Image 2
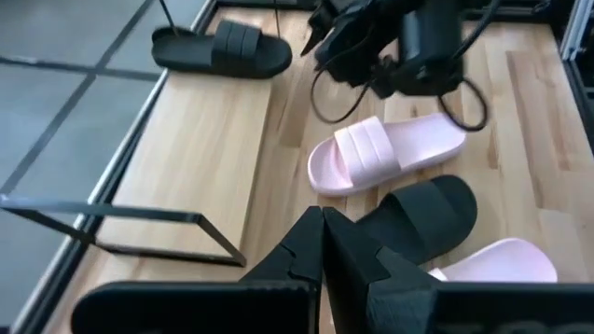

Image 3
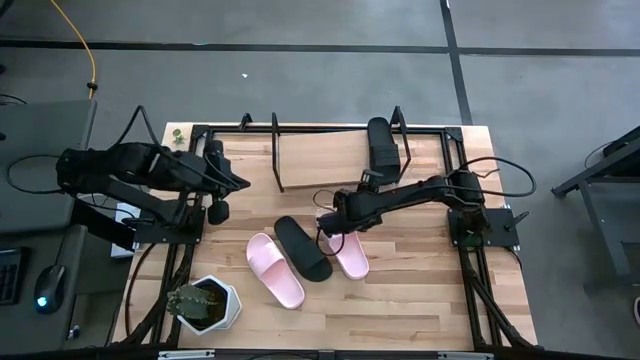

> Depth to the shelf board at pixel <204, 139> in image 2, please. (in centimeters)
48.3 cm
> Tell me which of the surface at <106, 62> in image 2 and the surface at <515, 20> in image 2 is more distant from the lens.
the surface at <106, 62> in image 2
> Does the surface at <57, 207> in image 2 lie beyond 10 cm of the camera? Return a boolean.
true
